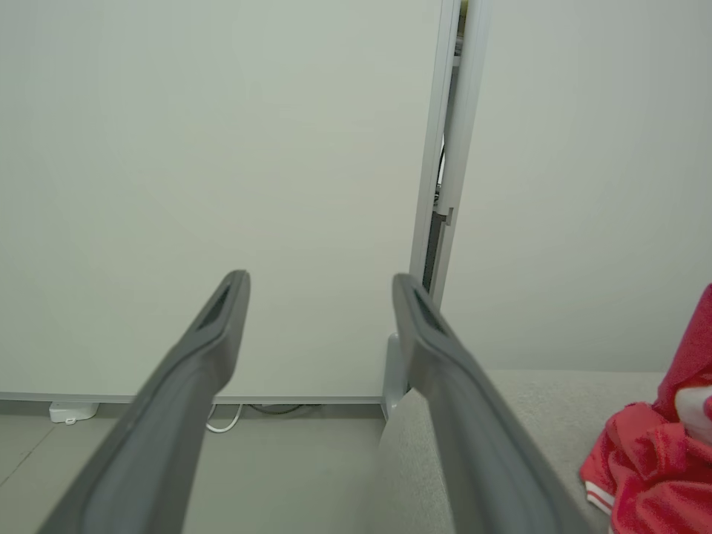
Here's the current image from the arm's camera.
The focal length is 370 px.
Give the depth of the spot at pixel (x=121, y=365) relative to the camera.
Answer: Looks like 71.1 centimeters.
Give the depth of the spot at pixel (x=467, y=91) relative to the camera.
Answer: Looks like 61.1 centimeters.
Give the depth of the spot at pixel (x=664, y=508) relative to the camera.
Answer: Looks like 22.7 centimeters.
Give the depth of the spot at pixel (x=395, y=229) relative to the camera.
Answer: Looks like 68.2 centimeters.
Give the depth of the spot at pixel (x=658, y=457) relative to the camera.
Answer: Looks like 25.8 centimeters.
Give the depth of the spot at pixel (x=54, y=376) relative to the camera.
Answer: Looks like 70.2 centimeters.
